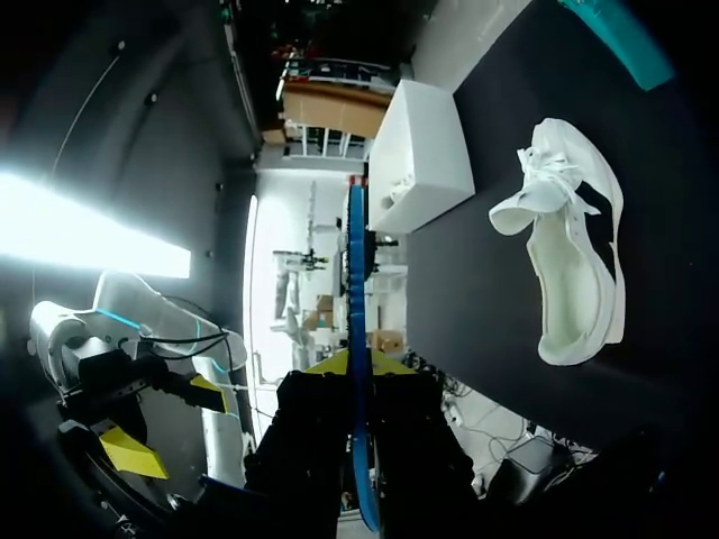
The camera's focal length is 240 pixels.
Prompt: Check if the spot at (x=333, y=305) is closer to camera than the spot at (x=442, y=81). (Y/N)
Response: N.

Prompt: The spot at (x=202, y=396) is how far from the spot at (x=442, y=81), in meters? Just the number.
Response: 2.81

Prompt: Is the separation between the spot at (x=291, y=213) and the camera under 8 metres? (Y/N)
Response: Y.

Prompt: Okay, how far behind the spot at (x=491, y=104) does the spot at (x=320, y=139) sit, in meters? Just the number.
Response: 4.01

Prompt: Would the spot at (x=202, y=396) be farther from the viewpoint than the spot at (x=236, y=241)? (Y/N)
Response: N.

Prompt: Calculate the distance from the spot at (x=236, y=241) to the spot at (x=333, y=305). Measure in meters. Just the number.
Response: 2.46

